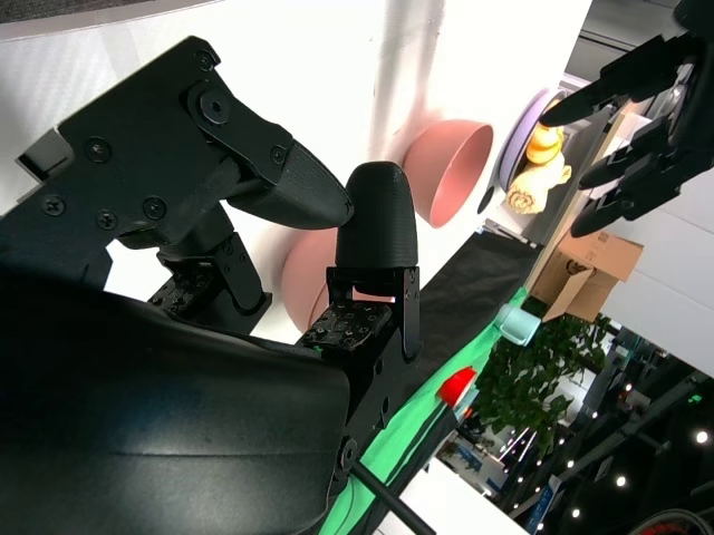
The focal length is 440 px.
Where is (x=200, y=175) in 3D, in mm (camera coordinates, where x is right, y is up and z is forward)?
(-29, 17, 80)

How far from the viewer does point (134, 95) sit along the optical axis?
0.236ft

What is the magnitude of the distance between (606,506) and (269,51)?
242.33 inches

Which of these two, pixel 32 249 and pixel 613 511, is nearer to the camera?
pixel 32 249

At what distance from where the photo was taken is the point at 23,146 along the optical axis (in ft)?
0.574

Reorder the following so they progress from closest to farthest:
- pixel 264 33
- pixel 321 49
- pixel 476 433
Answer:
pixel 264 33, pixel 321 49, pixel 476 433

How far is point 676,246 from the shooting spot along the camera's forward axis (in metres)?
1.856

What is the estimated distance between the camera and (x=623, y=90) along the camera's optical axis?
10.91 inches

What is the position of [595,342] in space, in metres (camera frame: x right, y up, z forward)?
(2.172, -0.668, 4.035)

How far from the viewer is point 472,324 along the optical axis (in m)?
1.005

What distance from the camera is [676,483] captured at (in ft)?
14.961

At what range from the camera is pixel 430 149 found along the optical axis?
418mm

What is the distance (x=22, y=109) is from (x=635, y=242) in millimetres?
2183

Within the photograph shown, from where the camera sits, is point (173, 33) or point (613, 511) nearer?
point (173, 33)

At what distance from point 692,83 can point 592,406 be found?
18.702 ft

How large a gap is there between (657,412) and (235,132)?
5.891 m

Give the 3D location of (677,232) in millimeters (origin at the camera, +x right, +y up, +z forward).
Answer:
(1327, 160, 1816)

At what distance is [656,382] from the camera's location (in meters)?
4.810

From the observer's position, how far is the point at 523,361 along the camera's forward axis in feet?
12.948

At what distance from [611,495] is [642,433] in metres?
0.797

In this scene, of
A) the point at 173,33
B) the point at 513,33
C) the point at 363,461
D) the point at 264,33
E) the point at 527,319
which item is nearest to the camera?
the point at 173,33

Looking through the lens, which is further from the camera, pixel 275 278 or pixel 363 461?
pixel 363 461

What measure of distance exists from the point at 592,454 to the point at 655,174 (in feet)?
18.810
